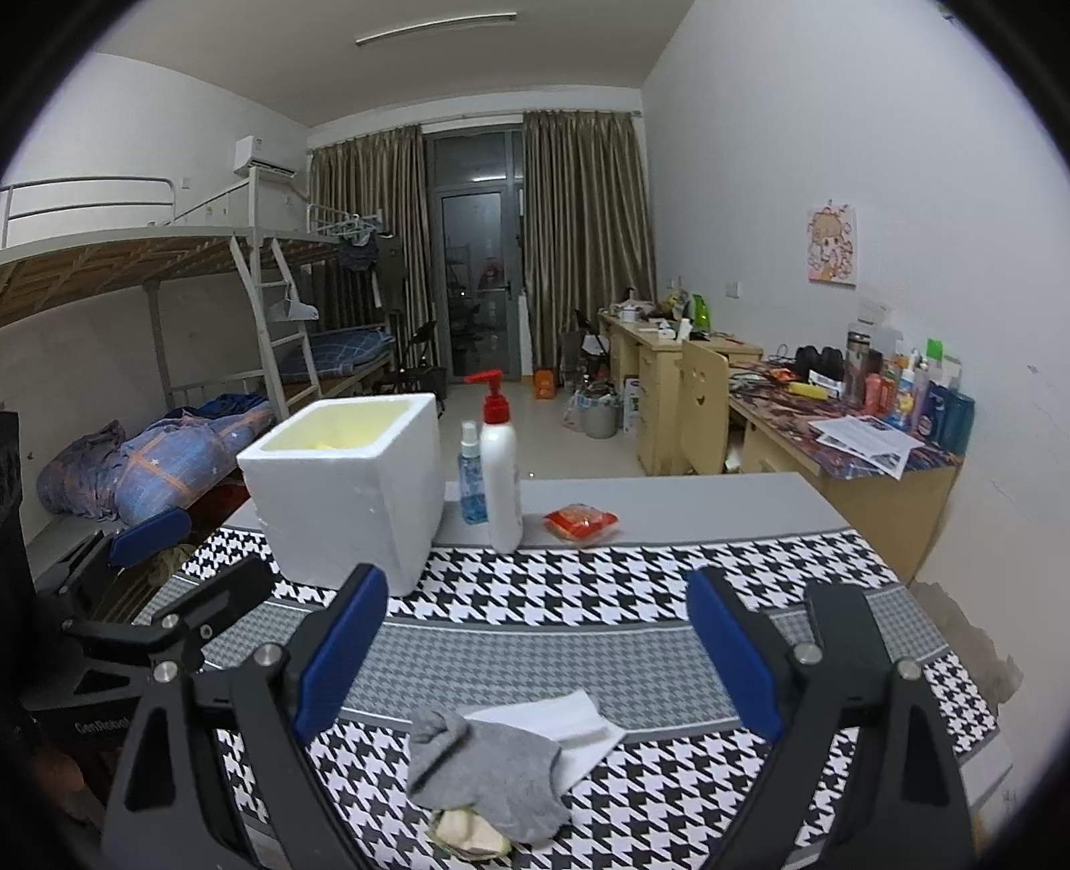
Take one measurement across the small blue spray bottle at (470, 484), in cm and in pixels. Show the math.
Real size ≈ 13.1 cm
Opposite edges: (464, 421), (475, 524)
Size in the image = sqrt((475 - 464)^2 + (524 - 421)^2) = 104 px
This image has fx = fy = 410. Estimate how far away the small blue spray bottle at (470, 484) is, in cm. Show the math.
Depth = focal length * real size / size in the image = 410 * 13.1 / 104 = 51.6 cm
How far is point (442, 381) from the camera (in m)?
3.57
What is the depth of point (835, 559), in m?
0.39
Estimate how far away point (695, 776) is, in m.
0.20
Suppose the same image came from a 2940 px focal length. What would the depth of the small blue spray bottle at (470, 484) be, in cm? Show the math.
Depth = focal length * real size / size in the image = 2940 * 13.1 / 104 = 370.3 cm
